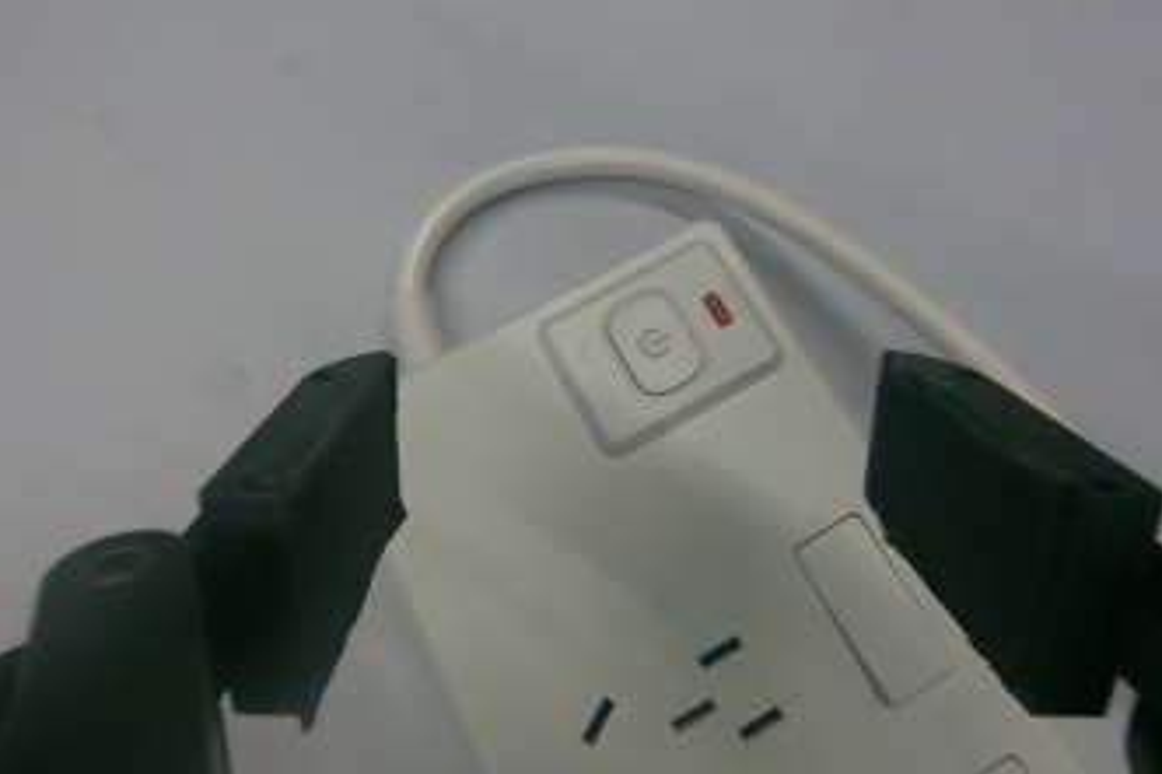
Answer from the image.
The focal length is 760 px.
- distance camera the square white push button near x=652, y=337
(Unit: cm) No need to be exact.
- 14 centimetres.
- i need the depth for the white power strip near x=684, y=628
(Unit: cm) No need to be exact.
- 13 centimetres.
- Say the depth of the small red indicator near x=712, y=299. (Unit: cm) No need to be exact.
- 14 centimetres.
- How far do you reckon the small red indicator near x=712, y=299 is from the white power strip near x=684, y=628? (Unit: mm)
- 58 millimetres.
